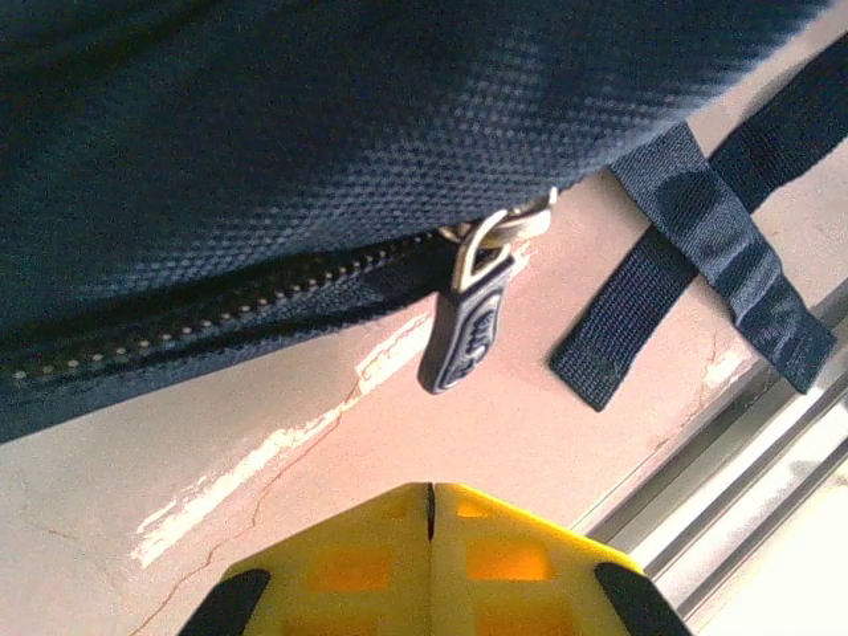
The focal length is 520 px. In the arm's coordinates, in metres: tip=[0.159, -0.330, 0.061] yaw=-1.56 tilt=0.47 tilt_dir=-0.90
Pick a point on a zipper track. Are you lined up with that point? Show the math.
Zipper track: at (122, 343)
Where the gripper would land: (373, 425)
Error right in the image ≈ -0.048 m
Error up in the image ≈ 0.032 m
Image right, in the arm's axes = (cos(yaw), sin(yaw)) = (cos(-1.56), sin(-1.56)) = (0.011, -1.000)
Image up, in the arm's axes = (-sin(yaw), cos(yaw)) = (1.000, 0.011)
Move = error right × image right + error up × image up = -0.048 × (0.011, -1.000) + 0.032 × (1.000, 0.011) = (0.031, 0.048) m
Target = tip + move = (0.159, -0.330) + (0.031, 0.048) = (0.190, -0.282) m
Distance to move = √(0.031² + 0.048²) = 0.057 m
Lined up (within 0.02 m)? 0.057 ≥ 0.02, so no
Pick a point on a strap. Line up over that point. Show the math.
Strap: at (802, 125)
Where the gripper would land: (373, 425)
Error right in the image ≈ 0.141 m
Error up in the image ≈ 0.077 m
Image right, in the arm's axes = (cos(yaw), sin(yaw)) = (cos(-1.56), sin(-1.56)) = (0.011, -1.000)
Image up, in the arm's axes = (-sin(yaw), cos(yaw)) = (1.000, 0.011)
Move = error right × image right + error up × image up = 0.141 × (0.011, -1.000) + 0.077 × (1.000, 0.011) = (0.079, -0.140) m
Target = tip + move = (0.159, -0.330) + (0.079, -0.140) = (0.238, -0.470) m
Distance to move = √(0.079² + (-0.140)²) = 0.161 m
Lined up before moving (within 0.02 m)? 0.161 ≥ 0.02, so no
